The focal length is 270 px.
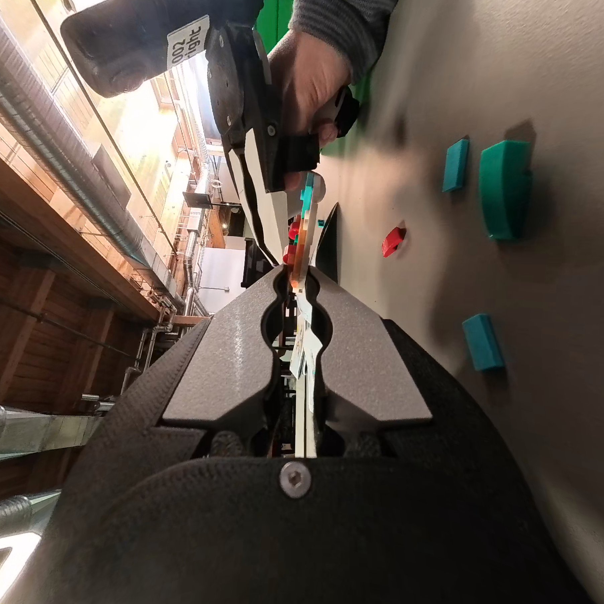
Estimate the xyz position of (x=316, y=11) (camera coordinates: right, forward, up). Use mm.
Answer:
(9, 159, 176)

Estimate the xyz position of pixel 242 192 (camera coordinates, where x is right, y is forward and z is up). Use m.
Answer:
(-0.050, 0.226, 0.093)

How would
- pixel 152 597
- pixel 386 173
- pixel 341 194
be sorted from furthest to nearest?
pixel 341 194, pixel 386 173, pixel 152 597

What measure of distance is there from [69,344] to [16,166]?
7.076 feet

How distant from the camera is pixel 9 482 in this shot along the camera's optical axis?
286.8 centimetres

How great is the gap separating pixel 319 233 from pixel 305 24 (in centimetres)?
25.8

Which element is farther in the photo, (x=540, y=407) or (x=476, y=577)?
(x=540, y=407)

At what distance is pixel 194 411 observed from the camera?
0.217ft

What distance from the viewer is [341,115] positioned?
0.223 metres

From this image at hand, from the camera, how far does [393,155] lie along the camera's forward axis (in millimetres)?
155

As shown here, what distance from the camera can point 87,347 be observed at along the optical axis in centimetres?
371.2

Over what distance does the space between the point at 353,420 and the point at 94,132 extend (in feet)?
16.535

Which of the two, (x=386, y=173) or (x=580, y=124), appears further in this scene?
(x=386, y=173)

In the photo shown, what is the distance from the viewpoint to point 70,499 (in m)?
0.051

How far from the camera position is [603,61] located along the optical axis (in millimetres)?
55

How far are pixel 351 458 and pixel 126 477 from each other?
1.78 inches

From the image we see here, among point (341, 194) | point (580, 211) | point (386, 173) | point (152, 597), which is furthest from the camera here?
point (341, 194)

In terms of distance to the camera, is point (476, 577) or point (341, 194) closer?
point (476, 577)

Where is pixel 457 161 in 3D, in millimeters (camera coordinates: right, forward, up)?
(55, 94, 49)

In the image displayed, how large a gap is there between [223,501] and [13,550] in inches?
24.06

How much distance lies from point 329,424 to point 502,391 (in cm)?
4.9

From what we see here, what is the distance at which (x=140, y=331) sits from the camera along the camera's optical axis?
4952 millimetres

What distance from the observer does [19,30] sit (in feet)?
7.680
